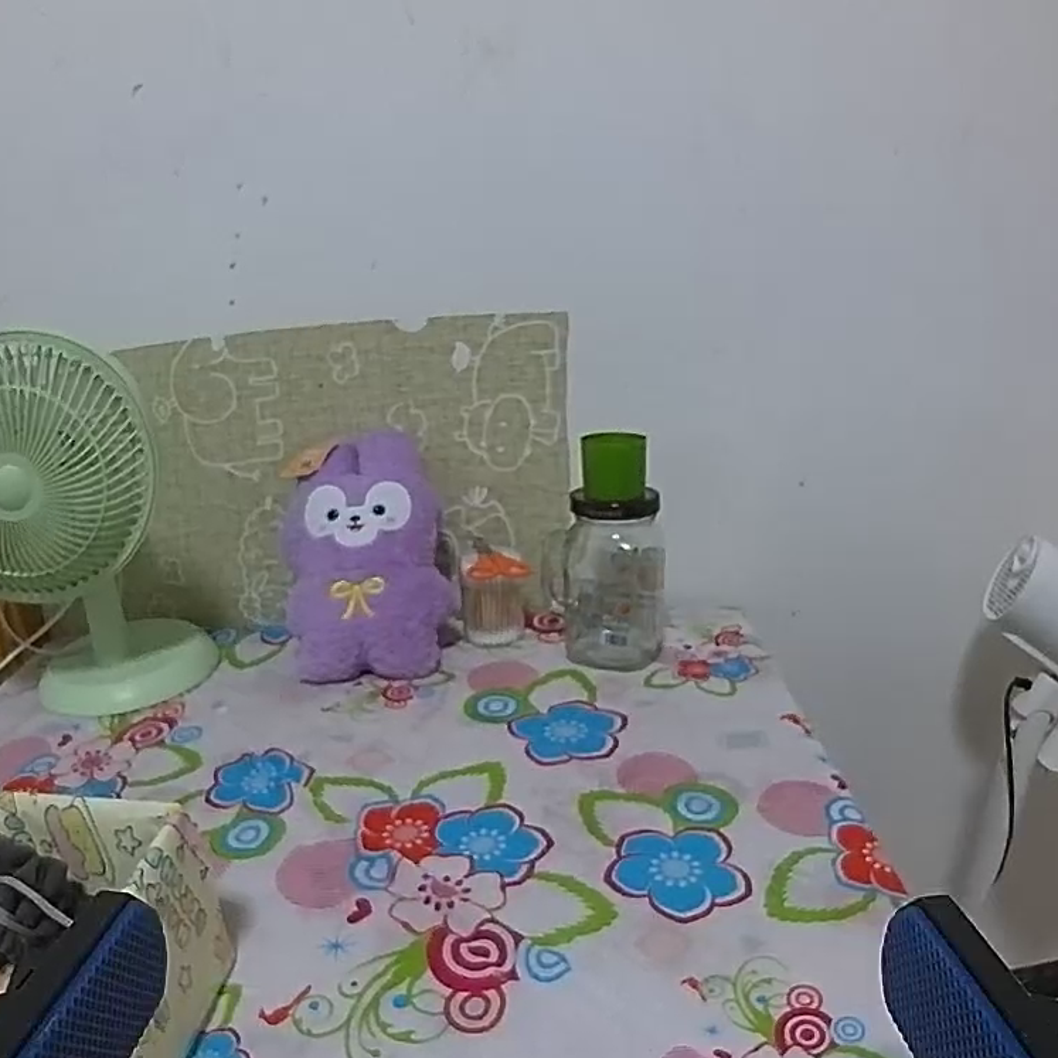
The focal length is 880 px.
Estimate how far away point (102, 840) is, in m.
0.38
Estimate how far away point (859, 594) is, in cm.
85.4
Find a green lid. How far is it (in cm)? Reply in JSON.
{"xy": [611, 452], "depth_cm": 65.2}
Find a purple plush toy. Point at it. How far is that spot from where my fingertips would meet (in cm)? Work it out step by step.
Where the fingertips would meet: pixel (529, 894), depth ≈ 12.9 cm
Purple plush toy: pixel (367, 606), depth ≈ 69.5 cm
Forward = object depth − fingertip depth = 69.5 − 12.9 = 56.6 cm
Right of the fingertips ≈ -12.5 cm
Down from the fingertips ≈ -7.4 cm
Total distance = √(forward² + right² + down²) = √(56.6² + (-12.5)² + (-7.4)²) = 58.4 cm
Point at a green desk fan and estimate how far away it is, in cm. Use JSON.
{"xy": [20, 439], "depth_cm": 54.1}
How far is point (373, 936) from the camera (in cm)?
43.3
